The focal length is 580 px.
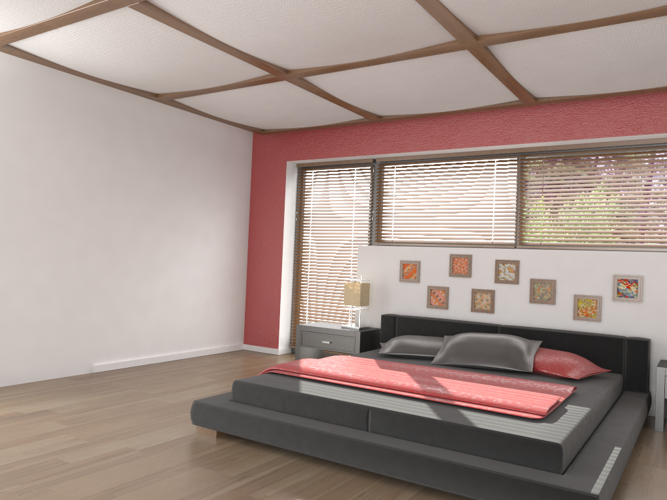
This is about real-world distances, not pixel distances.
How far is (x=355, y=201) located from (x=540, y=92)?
226 centimetres

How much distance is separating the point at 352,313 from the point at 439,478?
2916mm

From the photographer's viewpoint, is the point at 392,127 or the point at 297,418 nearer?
the point at 297,418

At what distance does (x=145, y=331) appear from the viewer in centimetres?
537

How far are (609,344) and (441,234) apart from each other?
70.9 inches

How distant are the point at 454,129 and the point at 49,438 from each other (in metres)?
3.99

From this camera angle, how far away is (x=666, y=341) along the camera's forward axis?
13.8 feet

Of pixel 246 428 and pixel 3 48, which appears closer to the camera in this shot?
pixel 246 428

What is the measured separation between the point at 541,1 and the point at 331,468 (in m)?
2.51

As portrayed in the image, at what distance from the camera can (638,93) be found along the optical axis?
425 centimetres

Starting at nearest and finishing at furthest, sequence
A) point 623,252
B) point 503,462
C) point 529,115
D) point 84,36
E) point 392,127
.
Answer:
point 503,462, point 84,36, point 623,252, point 529,115, point 392,127

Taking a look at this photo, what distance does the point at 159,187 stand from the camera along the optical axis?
547 centimetres

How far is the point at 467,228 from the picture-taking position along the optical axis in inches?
212

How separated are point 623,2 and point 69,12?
292 cm

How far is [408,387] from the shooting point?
3.19 metres

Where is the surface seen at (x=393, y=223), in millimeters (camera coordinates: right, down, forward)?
(601, -266, 5822)

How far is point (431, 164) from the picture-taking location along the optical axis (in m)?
5.57

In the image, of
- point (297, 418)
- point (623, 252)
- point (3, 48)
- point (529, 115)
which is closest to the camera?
point (297, 418)

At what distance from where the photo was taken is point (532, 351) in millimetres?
4101

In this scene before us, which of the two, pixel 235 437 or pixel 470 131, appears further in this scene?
pixel 470 131

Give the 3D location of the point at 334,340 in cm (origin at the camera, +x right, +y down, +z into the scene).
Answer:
(1, 82, 522)

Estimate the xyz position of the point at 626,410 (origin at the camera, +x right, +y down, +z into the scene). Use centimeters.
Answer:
(181, 99, 357)

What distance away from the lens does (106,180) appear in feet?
16.3
